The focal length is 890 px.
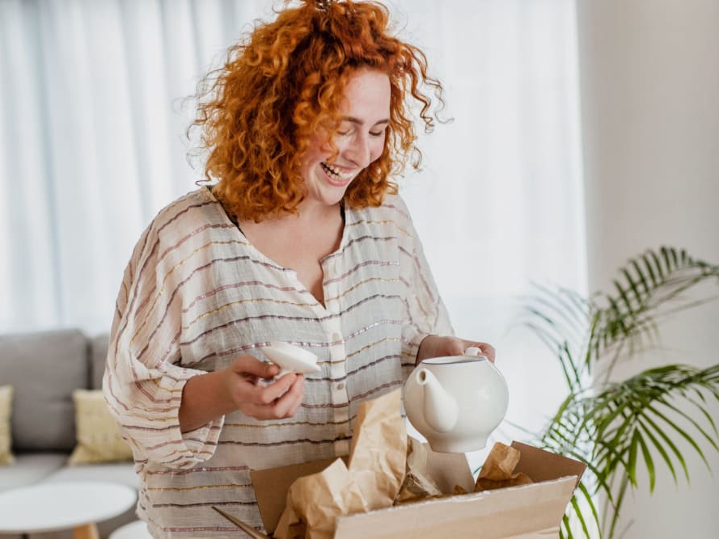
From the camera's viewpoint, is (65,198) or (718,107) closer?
(718,107)

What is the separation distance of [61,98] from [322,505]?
10.7 feet

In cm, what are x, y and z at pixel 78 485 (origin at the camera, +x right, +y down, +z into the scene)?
(-95, 73, 299)

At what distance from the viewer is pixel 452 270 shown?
3.78 m

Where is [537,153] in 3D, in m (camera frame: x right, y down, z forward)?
(0.74, -0.48, 3.73)

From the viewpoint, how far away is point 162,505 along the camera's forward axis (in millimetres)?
1264

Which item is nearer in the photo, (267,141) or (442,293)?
(267,141)

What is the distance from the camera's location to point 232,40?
3.72 meters

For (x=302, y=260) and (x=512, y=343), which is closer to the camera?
(x=302, y=260)

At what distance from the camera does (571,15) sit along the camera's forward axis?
3686 mm

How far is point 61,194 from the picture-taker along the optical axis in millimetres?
3806

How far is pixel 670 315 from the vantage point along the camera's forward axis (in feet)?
7.95

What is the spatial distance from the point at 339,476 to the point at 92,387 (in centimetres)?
299

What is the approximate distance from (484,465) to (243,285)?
15.8 inches

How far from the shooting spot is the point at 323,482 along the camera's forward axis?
93 cm

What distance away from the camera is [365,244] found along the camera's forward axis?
52.6 inches

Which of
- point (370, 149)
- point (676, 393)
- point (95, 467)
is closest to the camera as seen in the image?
point (370, 149)

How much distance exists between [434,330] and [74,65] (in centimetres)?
284

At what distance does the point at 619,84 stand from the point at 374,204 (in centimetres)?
136

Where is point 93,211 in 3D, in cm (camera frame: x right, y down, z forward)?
(-115, -25, 380)

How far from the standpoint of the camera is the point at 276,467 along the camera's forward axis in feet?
3.59

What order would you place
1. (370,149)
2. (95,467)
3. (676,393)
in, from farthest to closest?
1. (95,467)
2. (676,393)
3. (370,149)

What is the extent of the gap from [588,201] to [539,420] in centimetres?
140
